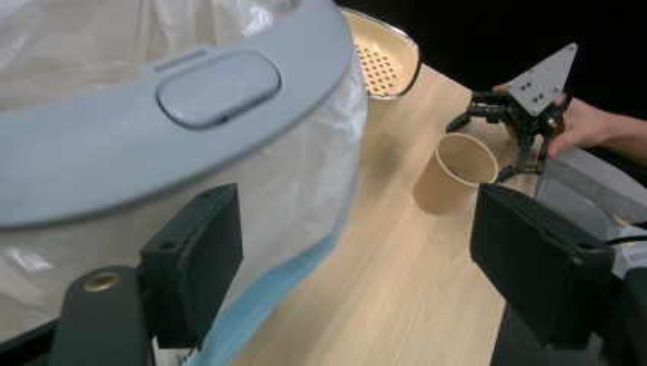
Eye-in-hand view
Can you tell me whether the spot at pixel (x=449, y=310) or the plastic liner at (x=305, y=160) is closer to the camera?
The plastic liner at (x=305, y=160).
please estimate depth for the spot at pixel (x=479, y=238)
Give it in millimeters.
92 millimeters.
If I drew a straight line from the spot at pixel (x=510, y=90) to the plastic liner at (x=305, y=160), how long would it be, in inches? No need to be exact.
15 inches.
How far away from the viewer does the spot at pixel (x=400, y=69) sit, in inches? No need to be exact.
15 inches.
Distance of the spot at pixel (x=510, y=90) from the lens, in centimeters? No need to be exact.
41 centimeters.
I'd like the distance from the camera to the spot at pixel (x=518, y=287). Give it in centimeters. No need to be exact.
8 centimeters.
